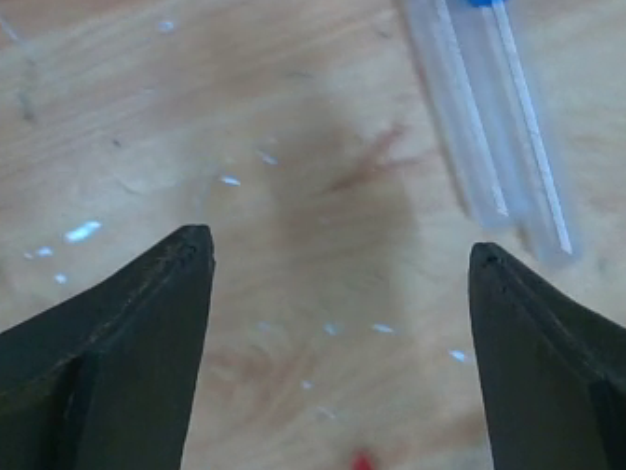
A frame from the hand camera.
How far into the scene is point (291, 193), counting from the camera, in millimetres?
Roughly 181 mm.

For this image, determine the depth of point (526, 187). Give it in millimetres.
Roughly 183 mm.

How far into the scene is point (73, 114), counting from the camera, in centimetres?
Roughly 17.5 cm.

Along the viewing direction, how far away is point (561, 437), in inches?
Roughly 3.5 in.

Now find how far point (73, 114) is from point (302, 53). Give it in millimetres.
Roughly 57 mm.

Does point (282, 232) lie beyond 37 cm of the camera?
No.

